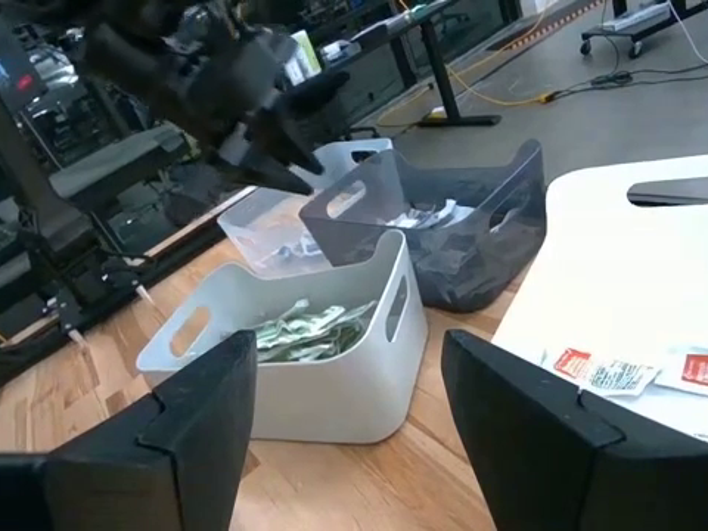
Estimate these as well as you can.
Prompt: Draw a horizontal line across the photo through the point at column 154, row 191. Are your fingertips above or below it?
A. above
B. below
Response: B

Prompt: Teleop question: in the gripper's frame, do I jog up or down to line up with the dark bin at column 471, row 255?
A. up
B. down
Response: B

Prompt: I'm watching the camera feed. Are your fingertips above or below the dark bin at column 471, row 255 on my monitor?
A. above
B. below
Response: B

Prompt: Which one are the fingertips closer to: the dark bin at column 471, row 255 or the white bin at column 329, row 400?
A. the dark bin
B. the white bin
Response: B

